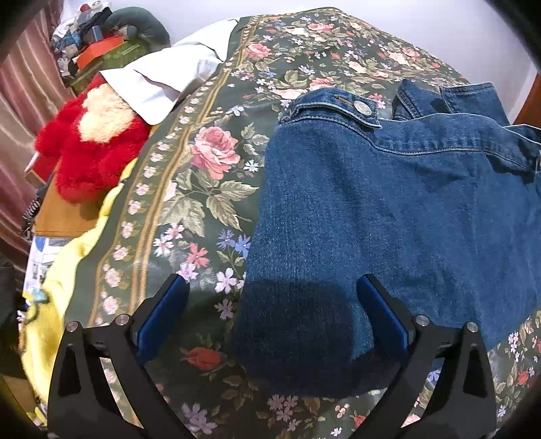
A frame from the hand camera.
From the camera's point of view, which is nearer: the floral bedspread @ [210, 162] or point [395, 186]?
point [395, 186]
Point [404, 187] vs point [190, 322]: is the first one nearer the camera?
no
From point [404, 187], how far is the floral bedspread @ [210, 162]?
164mm
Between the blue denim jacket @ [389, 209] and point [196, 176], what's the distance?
147mm
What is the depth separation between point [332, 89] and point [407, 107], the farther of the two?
27mm
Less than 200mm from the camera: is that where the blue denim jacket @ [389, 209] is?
yes
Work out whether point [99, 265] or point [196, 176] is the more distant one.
point [196, 176]
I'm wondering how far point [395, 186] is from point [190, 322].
169mm
